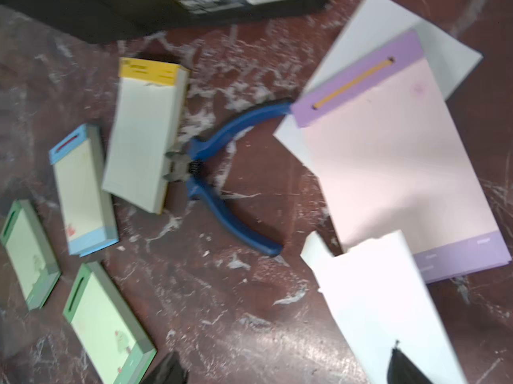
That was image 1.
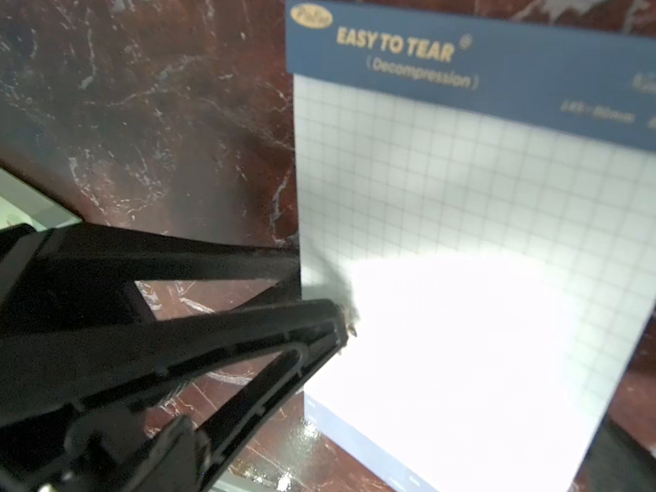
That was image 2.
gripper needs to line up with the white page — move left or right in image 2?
Right
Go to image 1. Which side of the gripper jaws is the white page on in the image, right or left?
Right
